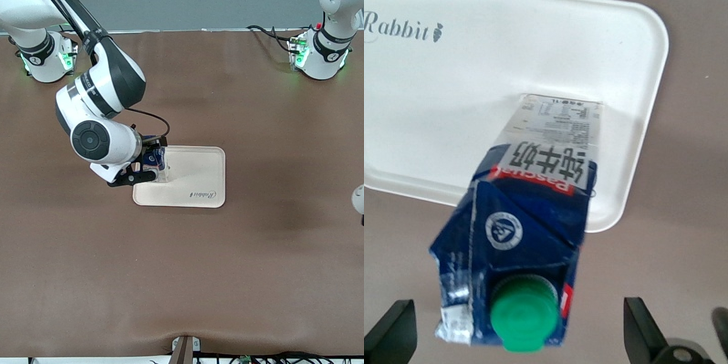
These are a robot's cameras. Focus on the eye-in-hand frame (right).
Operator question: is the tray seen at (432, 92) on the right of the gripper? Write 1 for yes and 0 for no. 0
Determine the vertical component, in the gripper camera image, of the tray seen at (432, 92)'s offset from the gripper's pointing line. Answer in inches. up by 4.7
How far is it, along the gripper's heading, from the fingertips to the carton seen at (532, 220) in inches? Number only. 0.4
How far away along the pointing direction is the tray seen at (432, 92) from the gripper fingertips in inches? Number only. 7.5
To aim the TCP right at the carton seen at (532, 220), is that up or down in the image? up
